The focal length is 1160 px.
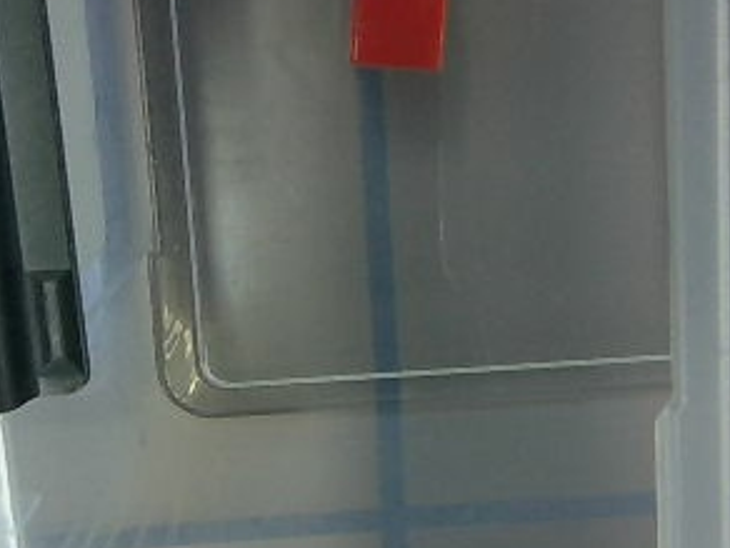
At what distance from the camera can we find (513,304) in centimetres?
45.3

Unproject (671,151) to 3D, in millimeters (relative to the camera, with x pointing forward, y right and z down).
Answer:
(442, 114, -46)

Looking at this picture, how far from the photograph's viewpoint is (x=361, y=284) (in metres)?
0.45

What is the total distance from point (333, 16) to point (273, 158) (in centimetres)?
5.7

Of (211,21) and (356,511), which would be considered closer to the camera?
(211,21)

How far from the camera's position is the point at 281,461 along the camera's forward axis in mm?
463

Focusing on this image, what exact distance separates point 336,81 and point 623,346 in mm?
153

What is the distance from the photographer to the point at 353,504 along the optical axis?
470 mm

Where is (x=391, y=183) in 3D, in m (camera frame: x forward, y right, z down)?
(0.436, 0.010, -0.034)

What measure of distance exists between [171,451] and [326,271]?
3.75 inches

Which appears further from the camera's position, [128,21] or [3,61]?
[128,21]

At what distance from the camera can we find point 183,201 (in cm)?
43.2

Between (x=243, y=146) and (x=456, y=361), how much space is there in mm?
118

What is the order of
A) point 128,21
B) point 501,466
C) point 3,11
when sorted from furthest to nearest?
point 501,466 > point 128,21 > point 3,11

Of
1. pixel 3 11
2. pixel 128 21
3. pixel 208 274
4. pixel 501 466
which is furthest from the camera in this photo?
pixel 501 466

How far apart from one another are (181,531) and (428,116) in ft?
0.63

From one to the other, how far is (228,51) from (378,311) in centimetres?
11.5

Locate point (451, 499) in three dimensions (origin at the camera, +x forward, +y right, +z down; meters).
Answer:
(0.473, 0.034, 0.089)

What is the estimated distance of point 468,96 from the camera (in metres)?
0.43

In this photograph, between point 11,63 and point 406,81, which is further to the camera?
point 406,81

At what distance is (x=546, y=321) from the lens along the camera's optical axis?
0.46 m

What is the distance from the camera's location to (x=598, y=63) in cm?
43.1

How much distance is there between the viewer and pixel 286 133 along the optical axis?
0.43 meters
